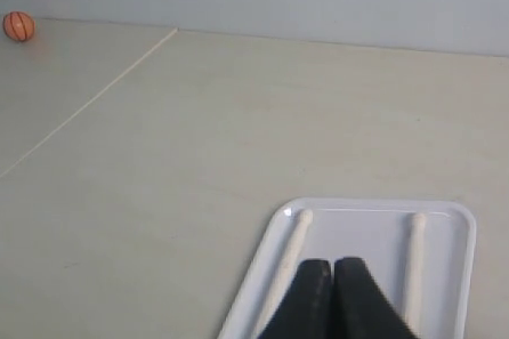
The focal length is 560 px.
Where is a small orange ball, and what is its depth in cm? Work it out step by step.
Location: (19, 26)
Edges: (19, 11), (19, 41)
Size in pixels = 41 - 11 = 30 px
Actual size ≈ 5.8 cm
Distance from the camera = focal length × actual size / size in pixels = 560 × 5.8 / 30 = 108.3 cm
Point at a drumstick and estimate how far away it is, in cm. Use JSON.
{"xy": [288, 260], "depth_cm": 50.9}
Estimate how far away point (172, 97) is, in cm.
79.4
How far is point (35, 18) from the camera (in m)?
1.18
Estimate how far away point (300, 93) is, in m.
0.71
